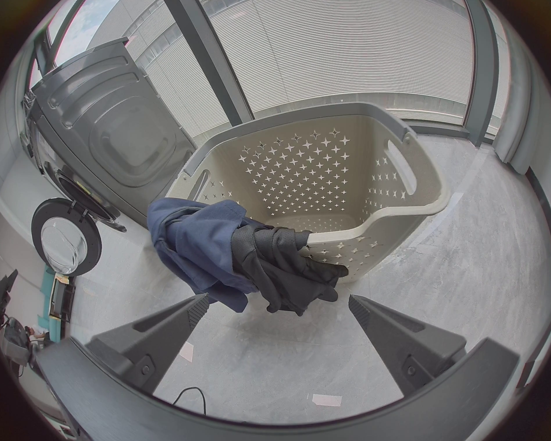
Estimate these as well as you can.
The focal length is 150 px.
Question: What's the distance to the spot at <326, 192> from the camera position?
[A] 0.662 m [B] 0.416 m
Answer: [B]

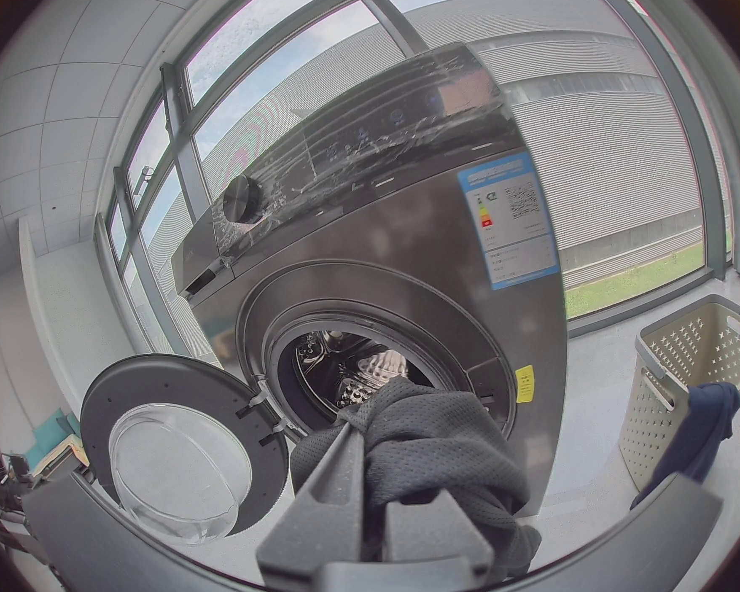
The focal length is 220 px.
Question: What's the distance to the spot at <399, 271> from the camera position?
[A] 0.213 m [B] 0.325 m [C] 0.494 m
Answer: [A]

